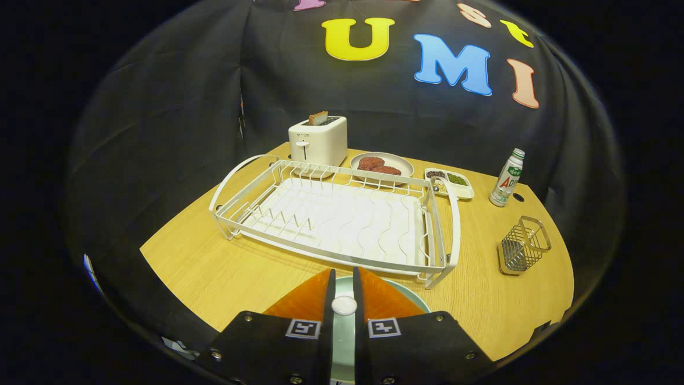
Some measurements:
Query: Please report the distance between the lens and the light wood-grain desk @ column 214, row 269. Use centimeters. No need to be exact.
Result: about 26 cm
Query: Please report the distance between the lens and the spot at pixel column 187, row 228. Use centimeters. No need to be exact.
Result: about 36 cm
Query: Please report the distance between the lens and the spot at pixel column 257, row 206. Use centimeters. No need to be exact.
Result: about 40 cm
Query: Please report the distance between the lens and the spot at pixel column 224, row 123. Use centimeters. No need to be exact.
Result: about 76 cm
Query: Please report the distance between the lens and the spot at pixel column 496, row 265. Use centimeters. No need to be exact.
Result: about 24 cm
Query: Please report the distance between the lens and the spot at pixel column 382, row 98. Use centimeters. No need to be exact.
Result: about 68 cm
